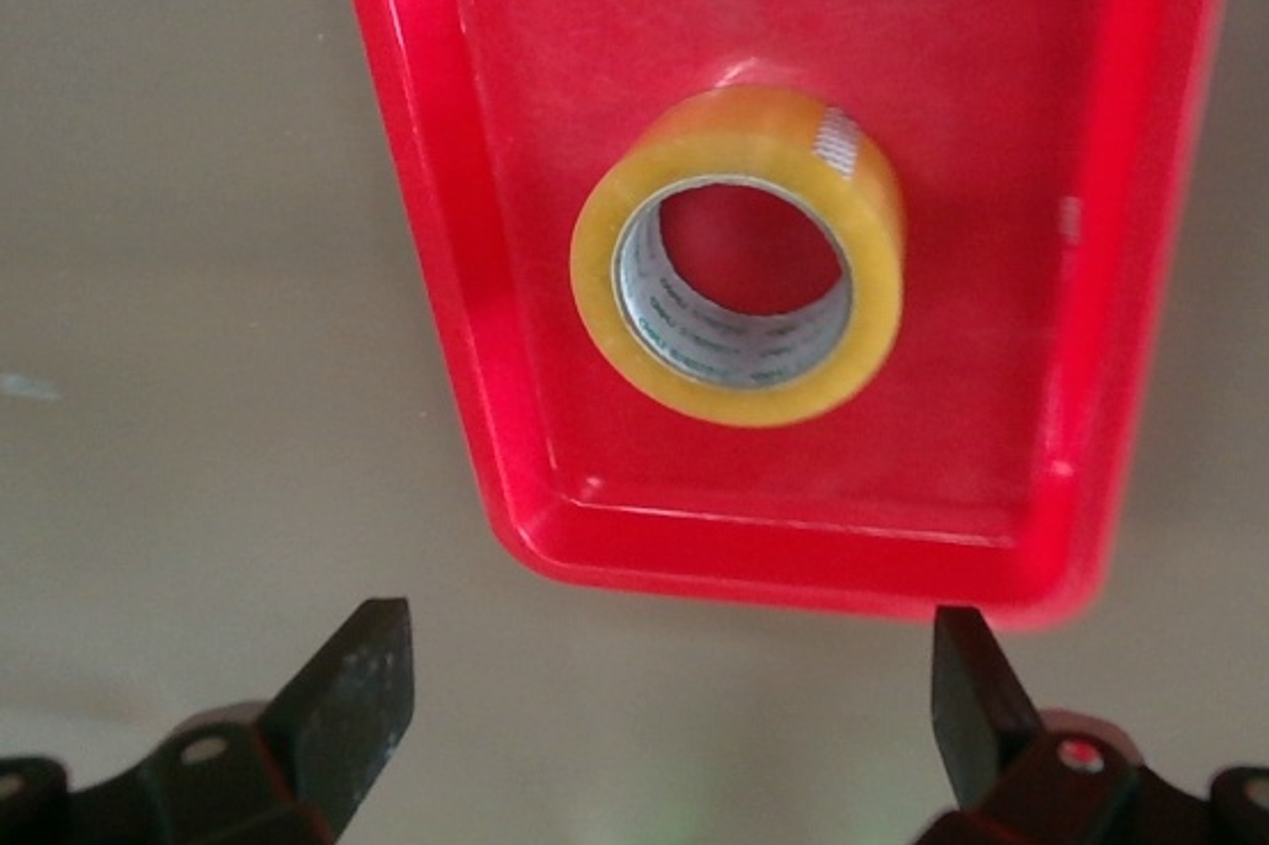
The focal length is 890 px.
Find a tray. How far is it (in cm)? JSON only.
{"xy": [986, 26], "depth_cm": 28.6}
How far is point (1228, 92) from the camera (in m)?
0.282
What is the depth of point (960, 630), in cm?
13.5
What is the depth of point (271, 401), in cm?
43.5
